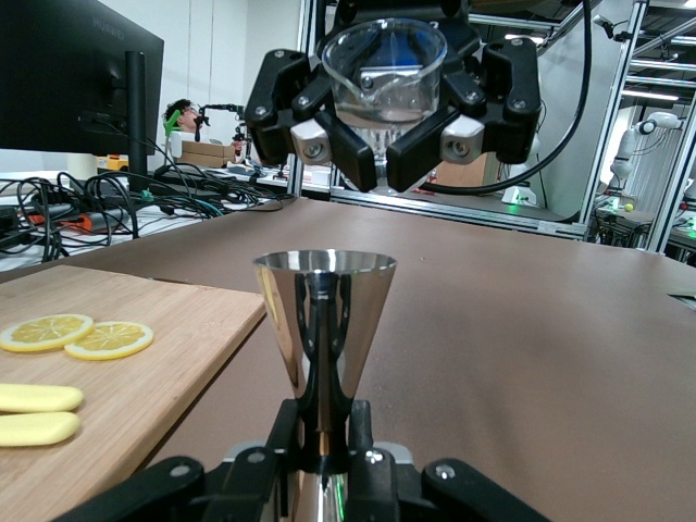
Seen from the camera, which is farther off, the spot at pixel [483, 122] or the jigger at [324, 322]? spot at pixel [483, 122]
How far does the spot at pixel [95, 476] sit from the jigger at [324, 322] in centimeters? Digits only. 15.8
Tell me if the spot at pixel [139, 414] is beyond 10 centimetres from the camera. yes
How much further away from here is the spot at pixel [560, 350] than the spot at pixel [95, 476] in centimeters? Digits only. 26.7
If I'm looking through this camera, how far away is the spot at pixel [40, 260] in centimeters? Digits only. 52.1
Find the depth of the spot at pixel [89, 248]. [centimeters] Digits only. 61.1
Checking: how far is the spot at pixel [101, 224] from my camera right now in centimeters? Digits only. 68.7
